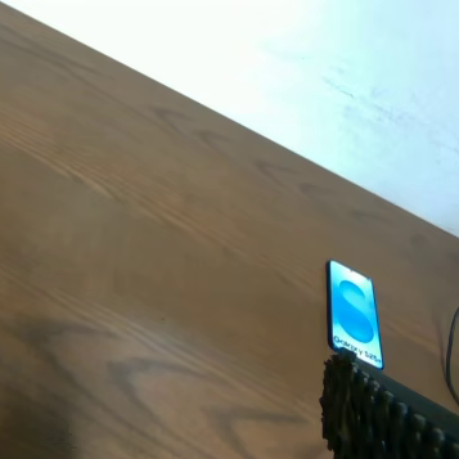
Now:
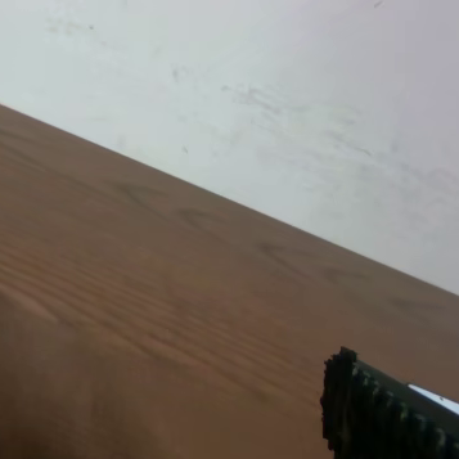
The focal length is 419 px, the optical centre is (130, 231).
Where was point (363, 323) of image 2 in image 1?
[317, 223]
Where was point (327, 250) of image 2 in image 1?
[310, 170]
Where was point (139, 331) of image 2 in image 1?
[160, 209]
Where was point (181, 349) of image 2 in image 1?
[184, 222]
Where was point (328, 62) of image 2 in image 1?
[328, 21]
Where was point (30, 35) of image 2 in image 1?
out of view
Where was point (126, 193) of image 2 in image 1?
[161, 116]
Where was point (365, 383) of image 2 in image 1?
on the gripper
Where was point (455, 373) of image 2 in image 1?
[374, 261]
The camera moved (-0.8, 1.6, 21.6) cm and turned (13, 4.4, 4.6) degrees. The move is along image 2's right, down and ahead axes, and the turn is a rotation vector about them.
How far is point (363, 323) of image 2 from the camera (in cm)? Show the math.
Match in image 1: (317, 223)
Lens distortion: small
With the camera's turn undone = (317, 223) rotated by (-13, -4.4, -4.6) degrees = (285, 304)
Disparity in x = 285 - 363 = -78 px
Pixels from centre = 285 - 130 = 155 px
Depth = (focal length × move right - pixels from centre × move ahead) / disparity = (419 × (-0.8) - 155 × 21.6) / (-78) = (-335.2 - 3348) / (-78) = -3683.2 / (-78) = 47.2 cm
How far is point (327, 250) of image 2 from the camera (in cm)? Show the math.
Match in image 1: (310, 170)
Lens distortion: small
With the camera's turn undone = (310, 170) rotated by (-13, -4.4, -4.6) degrees = (270, 253)
Disparity in x = 270 - 327 = -57 px
Pixels from centre = 270 - 130 = 140 px
Depth = (focal length × move right - pixels from centre × move ahead) / disparity = (419 × (-0.8) - 140 × 21.6) / (-57) = (-335.2 - 3024) / (-57) = -3359.2 / (-57) = 58.9 cm
